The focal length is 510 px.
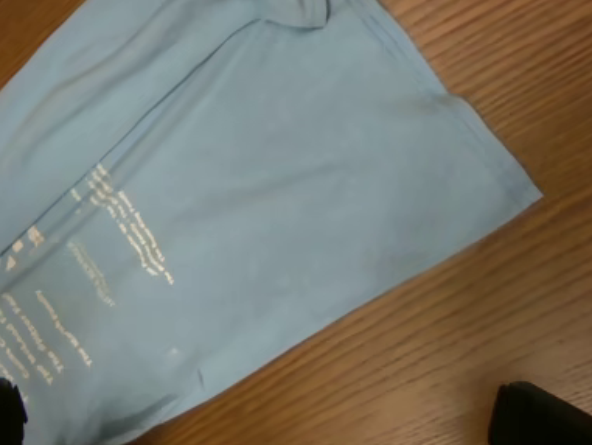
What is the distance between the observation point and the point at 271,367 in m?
0.41

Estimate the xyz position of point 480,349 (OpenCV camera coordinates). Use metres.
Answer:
(0.129, 0.089, 0.364)

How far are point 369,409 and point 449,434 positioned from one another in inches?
2.35

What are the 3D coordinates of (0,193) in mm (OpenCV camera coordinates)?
(-272, -26, 442)

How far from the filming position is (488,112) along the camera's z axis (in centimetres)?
34.0

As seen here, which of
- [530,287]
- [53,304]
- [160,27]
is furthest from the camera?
[53,304]

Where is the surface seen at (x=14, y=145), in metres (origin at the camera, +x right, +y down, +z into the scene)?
(-0.251, -0.069, 0.429)

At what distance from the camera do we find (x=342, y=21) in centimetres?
35.2

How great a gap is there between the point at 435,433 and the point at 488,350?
2.97 inches

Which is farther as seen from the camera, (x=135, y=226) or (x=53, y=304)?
(x=53, y=304)

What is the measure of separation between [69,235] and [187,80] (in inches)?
6.89

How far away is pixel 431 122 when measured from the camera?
34.9cm

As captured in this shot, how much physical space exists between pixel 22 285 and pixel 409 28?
0.40 metres

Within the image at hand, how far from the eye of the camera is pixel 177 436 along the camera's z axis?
0.44 metres

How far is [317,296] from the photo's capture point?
0.39 metres

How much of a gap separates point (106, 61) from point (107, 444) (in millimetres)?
342

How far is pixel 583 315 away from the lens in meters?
0.34

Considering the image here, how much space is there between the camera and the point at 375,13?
346mm

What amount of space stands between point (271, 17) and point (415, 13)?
9.9 cm

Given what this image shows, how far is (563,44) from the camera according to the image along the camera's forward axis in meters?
0.32

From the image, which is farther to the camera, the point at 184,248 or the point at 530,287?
the point at 184,248

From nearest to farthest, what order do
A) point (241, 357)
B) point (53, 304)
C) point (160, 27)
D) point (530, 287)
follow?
point (530, 287), point (160, 27), point (241, 357), point (53, 304)
